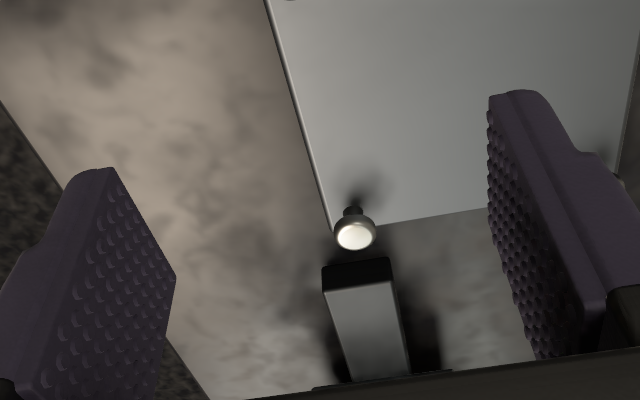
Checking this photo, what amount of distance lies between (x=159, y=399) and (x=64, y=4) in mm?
2415

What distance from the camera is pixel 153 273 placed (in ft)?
0.440

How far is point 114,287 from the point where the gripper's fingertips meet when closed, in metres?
0.046

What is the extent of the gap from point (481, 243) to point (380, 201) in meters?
0.094

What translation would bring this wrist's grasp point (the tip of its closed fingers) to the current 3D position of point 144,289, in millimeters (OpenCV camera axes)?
(-37, 20, -5)

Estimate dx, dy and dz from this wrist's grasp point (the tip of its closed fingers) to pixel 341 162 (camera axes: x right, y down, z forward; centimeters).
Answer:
(1.4, -2.1, 20.5)

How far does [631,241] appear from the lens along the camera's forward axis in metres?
0.081

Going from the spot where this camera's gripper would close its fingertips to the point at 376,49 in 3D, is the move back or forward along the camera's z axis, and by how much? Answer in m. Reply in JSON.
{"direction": "forward", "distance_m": 0.156}

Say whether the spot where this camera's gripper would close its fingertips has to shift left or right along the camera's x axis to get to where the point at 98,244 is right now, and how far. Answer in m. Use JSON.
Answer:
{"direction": "left", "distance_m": 0.041}

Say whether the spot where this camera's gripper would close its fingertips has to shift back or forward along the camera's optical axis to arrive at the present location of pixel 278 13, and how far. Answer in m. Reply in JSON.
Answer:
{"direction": "forward", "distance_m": 0.141}

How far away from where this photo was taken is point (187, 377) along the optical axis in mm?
2323

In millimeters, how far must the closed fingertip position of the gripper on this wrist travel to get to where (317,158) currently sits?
204

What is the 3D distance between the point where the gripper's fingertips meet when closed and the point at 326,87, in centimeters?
18.0

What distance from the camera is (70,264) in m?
0.102

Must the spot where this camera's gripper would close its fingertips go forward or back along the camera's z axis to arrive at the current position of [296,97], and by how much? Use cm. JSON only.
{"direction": "forward", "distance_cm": 17.4}

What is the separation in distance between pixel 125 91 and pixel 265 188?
101mm

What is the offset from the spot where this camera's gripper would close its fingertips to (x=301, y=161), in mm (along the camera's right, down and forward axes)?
(-10, -23, 219)

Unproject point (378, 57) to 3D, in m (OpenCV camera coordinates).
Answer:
(0.029, -0.071, 0.290)

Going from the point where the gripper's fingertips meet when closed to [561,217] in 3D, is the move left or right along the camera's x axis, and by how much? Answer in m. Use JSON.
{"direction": "right", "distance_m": 0.038}

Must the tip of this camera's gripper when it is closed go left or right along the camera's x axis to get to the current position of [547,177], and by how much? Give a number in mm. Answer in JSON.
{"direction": "right", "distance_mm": 39}
